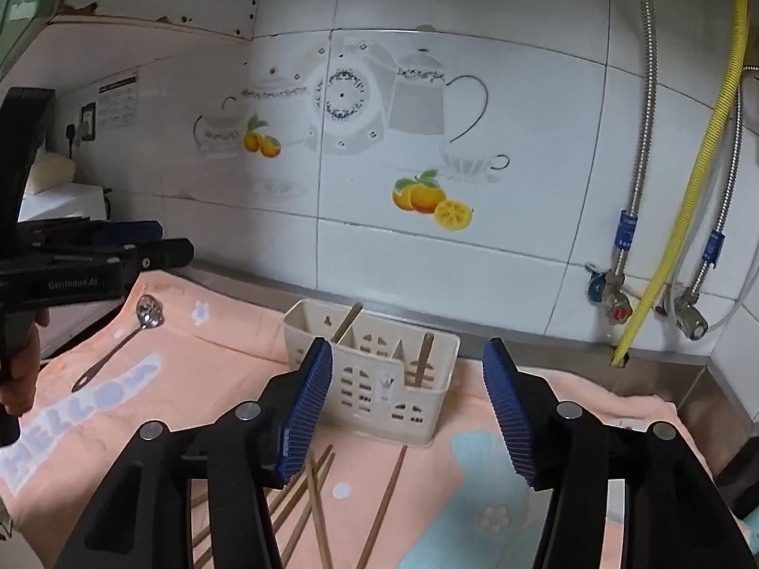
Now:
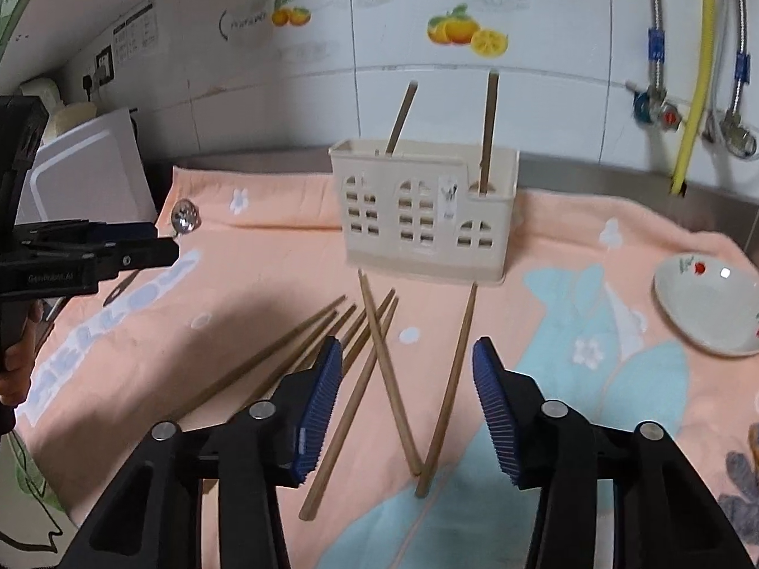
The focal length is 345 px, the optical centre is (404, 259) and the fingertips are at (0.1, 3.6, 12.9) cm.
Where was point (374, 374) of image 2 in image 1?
[308, 524]
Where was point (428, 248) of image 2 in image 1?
[365, 415]
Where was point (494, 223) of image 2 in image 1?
[426, 408]
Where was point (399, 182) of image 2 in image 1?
[343, 366]
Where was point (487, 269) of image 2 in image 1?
[417, 436]
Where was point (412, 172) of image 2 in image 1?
[354, 362]
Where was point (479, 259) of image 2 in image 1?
[411, 429]
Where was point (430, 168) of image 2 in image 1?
[371, 362]
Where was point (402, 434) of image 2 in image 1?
out of view
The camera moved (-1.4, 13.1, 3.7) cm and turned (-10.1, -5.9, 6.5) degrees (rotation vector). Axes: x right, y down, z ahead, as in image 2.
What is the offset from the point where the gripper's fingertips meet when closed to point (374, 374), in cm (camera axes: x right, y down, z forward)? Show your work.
Match in image 1: (308, 524)
Lens distortion: too large to triangulate
Depth by eye ~ 28.4 cm
Right of the camera ~ -2.6 cm
Down from the camera ~ 9.9 cm
From the fingertips = (right, down, depth) - fingertips = (-2.6, 9.9, 28.4) - (0.1, 3.6, 12.9) = (-2.7, 6.3, 15.5) cm
Would closing now pinch that exact spot? no
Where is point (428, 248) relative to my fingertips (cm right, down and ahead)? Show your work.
Match in image 1: (365, 415)
Lens distortion: too large to triangulate
Depth by eye ~ 37.0 cm
Right of the camera = (x - centre x) * depth / focal length = (428 - 404) * 37.0 / 345 = 2.6 cm
Down from the camera = (y - centre y) * depth / focal length = (248 - 259) * 37.0 / 345 = -1.2 cm
From the fingertips = (right, down, depth) - fingertips = (2.6, -1.2, 37.0) - (0.1, 3.6, 12.9) = (2.5, -4.8, 24.1) cm
Would closing now pinch that exact spot? no
